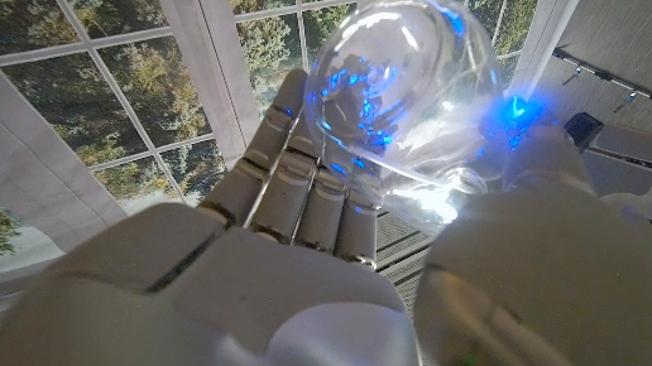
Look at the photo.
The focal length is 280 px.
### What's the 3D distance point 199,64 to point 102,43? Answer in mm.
132 millimetres

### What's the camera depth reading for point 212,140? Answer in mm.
617 millimetres

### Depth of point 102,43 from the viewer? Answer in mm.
444 millimetres

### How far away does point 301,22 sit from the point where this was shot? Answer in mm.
528 millimetres

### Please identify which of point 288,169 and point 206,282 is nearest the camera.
Point 206,282

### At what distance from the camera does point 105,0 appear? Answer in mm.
414 millimetres

